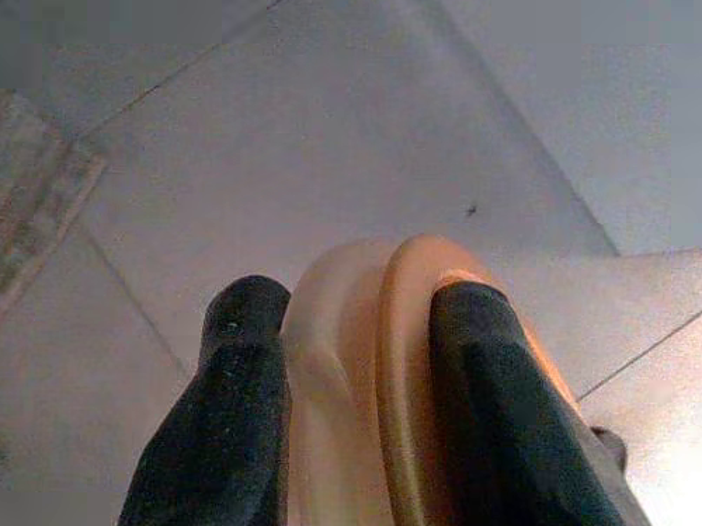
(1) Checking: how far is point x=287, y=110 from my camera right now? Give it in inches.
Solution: I'd say 27.0 inches.
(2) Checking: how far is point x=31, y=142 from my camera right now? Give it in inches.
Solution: I'd say 26.6 inches.
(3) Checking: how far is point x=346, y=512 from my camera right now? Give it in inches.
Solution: I'd say 2.8 inches.
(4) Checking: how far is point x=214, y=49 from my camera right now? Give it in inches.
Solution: I'd say 27.1 inches.
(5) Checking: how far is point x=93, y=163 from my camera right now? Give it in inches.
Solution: I'd say 26.8 inches.
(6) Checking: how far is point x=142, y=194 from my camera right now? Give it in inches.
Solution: I'd say 26.9 inches.
